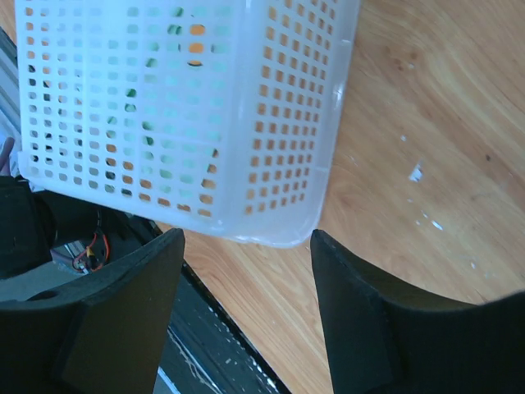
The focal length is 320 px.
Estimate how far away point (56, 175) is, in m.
0.24
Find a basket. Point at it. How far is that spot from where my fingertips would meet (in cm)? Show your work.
Where the fingertips would meet: pixel (246, 236), depth: about 14.9 cm
Basket: pixel (134, 85), depth: about 19.5 cm
Forward = object depth - fingertip depth = 19.5 - 14.9 = 4.6 cm
Right of the fingertips: about -7.1 cm
Down from the fingertips: about -8.7 cm
Straight-line distance = sqrt(forward^2 + right^2 + down^2) = sqrt(4.6^2 + (-7.1)^2 + (-8.7)^2) = 12.1 cm
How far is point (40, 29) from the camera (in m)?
0.21
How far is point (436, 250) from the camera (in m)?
0.23
